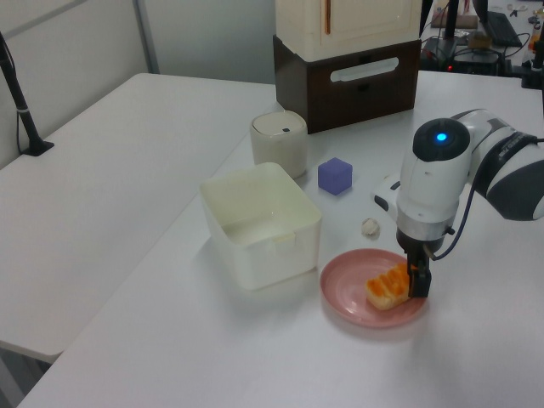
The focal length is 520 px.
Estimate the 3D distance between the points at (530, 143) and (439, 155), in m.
0.138
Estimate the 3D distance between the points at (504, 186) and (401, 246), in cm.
20.6
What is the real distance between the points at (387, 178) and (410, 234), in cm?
10.2
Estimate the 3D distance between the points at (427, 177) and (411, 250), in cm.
18.6
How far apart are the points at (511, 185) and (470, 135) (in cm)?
8.4
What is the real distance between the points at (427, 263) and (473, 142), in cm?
25.4
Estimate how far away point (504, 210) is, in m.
0.685
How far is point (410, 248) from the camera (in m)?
0.816
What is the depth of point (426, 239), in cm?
77.3
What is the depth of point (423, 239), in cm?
77.4
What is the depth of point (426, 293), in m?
0.847
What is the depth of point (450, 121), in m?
0.674
